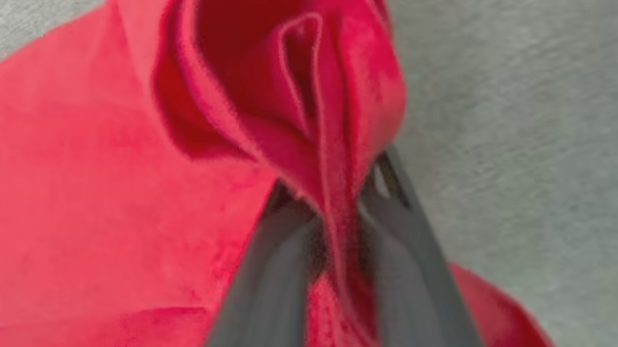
How far does the spot at [471, 248] lie from the point of view of this shot? Use m.
About 0.153 meters from the camera.
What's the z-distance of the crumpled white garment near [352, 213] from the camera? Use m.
This image doesn't seem to have a crumpled white garment in it.
Tell me if the garment near [41, 172] is nearer to the camera than 0.4 meters. Yes or no?
yes
